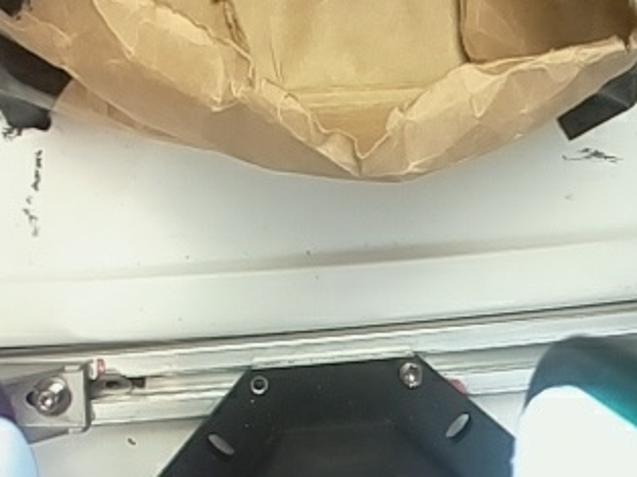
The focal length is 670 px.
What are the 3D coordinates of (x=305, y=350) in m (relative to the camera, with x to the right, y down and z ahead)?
(-0.005, 0.047, 0.287)

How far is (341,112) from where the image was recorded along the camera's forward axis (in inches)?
10.87

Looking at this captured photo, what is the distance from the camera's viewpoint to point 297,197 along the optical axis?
0.283 m

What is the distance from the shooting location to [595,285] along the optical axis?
0.960 feet

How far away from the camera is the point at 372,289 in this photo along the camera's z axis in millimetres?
287

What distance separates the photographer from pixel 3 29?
0.574 ft

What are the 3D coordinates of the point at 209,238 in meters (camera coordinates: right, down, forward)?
(-0.045, 0.000, 0.282)

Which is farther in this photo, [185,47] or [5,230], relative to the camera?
[5,230]

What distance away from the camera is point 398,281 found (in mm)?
287

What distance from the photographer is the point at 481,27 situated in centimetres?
28.3

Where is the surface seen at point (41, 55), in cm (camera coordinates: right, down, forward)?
(-7.8, -5.1, 18.0)

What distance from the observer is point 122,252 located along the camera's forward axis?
0.918 ft

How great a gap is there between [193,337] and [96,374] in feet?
0.143

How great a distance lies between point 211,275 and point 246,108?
0.137m

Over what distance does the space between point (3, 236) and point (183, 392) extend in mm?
102

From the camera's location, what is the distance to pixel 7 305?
27.7 centimetres

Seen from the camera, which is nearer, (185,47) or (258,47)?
(185,47)

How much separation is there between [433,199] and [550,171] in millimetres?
52

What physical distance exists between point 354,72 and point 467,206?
0.243ft

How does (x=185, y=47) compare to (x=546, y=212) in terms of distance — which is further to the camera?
(x=546, y=212)

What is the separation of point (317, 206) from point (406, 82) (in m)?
0.065
